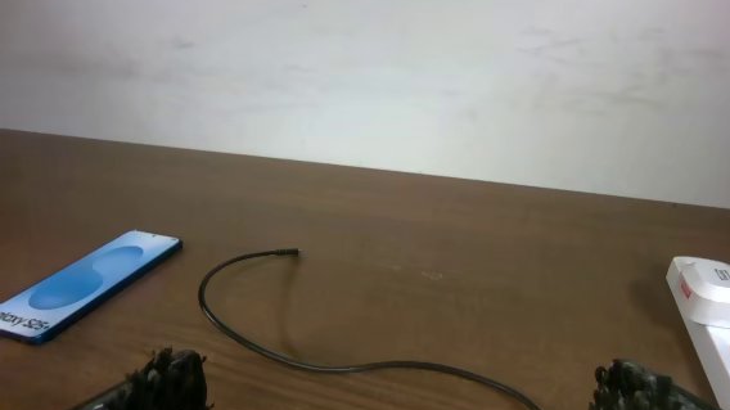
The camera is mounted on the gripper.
Relative to the gripper, how far over to the left or right is the phone at pixel (53, 305)? A rough figure will do.
=> Roughly 309 mm to the left.
In gripper-forward terms, how far away is the phone at pixel (53, 305) from the tips? A rough figure will do.
=> 222 mm forward.
